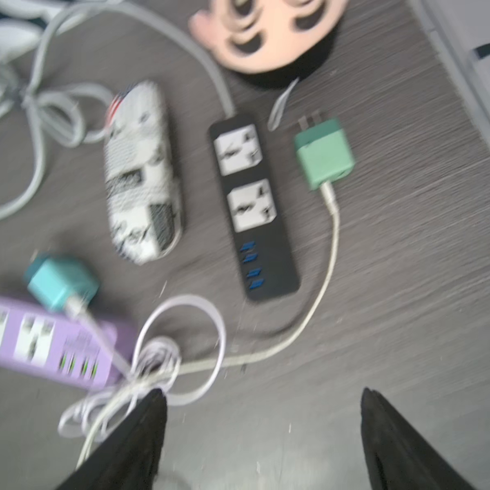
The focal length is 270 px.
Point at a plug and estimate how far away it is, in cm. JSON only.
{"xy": [324, 154], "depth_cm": 24.6}
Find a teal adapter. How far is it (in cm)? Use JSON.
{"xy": [57, 278], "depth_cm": 24.2}
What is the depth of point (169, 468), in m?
0.252
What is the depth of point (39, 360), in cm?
24.7
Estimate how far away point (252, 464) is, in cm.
24.3
